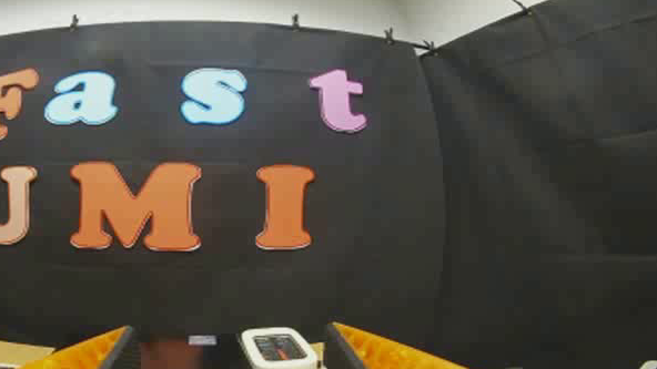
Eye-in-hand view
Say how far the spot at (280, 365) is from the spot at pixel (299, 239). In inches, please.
19.4
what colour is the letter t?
pinkish purple
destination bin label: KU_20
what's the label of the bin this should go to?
it should go to the bin labelled KU_20.
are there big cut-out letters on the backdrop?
yes, there are large letters stuck on it.
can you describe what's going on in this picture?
colourful letters are stuck to a dark fabric backdrop in two rows, with some cut off at the left edge. at the bottom, two orange gripper fingers point in from either side, with a small white-framed object with a dark face between them.
